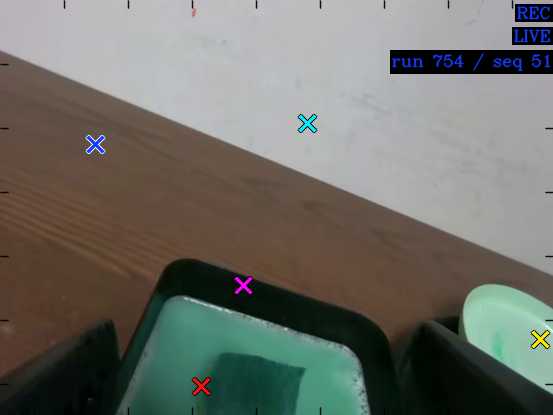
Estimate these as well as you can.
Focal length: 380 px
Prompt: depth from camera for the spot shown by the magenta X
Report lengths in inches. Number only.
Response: 11.6

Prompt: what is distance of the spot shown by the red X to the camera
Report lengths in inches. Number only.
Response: 9.6

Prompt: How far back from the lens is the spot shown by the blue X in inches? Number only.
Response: 17.8

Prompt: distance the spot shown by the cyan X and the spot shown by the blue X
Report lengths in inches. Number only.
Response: 11.9

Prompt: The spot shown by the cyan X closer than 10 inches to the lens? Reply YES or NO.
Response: NO

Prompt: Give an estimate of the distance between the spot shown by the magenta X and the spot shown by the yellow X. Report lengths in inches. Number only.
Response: 13.8

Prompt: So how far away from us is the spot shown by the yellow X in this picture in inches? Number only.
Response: 16.4

